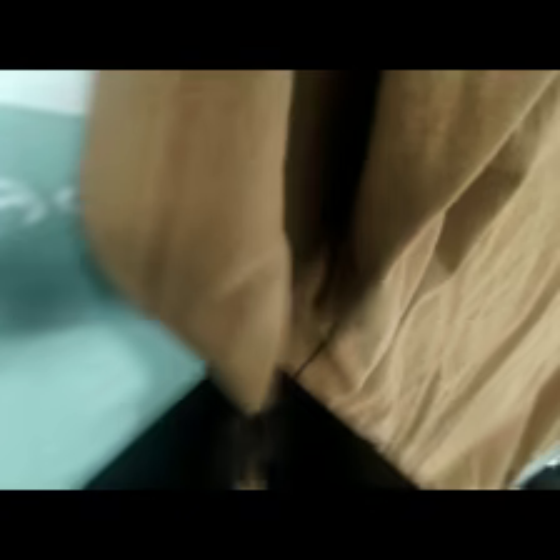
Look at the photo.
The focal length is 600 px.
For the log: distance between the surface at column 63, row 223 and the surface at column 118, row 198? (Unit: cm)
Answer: Just about 1.4 centimeters.
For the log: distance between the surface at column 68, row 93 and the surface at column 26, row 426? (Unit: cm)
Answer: Just about 9.4 centimeters.
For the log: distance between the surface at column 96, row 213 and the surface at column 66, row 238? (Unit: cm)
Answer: Just about 0.9 centimeters.
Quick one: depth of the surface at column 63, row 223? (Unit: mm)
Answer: That's 135 millimeters.
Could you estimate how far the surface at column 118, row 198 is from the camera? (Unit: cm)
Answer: Approximately 13.5 centimeters.
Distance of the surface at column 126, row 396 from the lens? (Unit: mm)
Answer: Depth: 185 millimeters.
